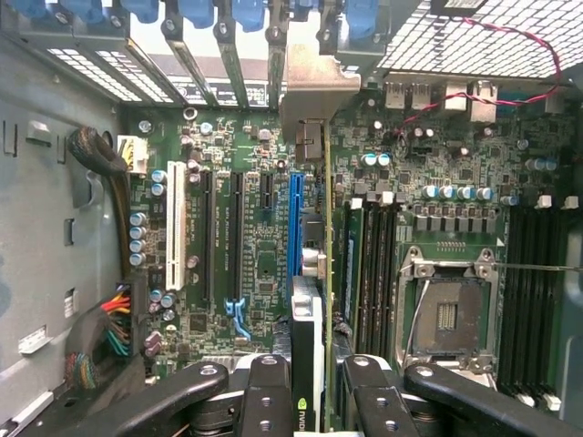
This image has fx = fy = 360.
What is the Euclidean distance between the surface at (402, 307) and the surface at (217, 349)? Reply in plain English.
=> Straight-line distance, the surface at (402, 307) to the surface at (217, 349): 0.14 meters.
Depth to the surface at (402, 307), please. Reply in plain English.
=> The surface at (402, 307) is at a depth of 0.26 meters.
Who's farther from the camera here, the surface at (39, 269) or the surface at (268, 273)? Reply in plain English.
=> Between the surface at (39, 269) and the surface at (268, 273), the object deeper in the scene is the surface at (268, 273).
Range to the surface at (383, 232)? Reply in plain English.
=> Seen from the camera, the surface at (383, 232) lies at a depth of 0.26 meters.
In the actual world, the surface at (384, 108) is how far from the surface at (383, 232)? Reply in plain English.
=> The surface at (384, 108) and the surface at (383, 232) are 0.09 meters apart.
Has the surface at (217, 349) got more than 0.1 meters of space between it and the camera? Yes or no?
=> yes
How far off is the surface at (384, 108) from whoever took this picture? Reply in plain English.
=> The surface at (384, 108) has a depth from the camera of 0.25 meters.
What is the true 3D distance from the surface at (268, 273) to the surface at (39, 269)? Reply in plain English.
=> The straight-line distance between the surface at (268, 273) and the surface at (39, 269) is 0.14 meters.
